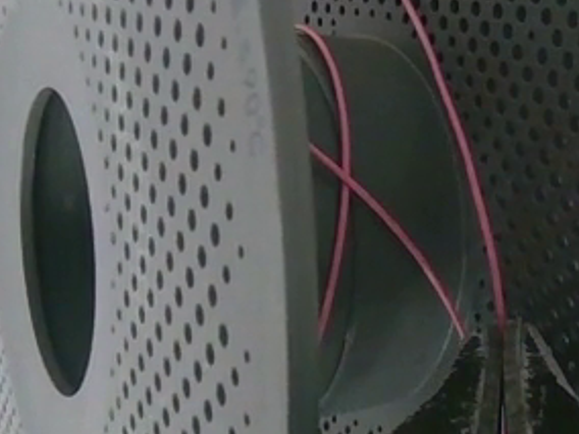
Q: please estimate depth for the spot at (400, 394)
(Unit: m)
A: Roughly 0.210 m
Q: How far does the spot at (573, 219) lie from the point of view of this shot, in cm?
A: Roughly 15.1 cm
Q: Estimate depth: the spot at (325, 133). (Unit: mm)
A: Roughly 191 mm
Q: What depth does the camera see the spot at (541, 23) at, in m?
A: Roughly 0.149 m
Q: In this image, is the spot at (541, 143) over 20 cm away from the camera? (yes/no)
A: No
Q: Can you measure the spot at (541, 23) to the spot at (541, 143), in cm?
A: Roughly 2.2 cm
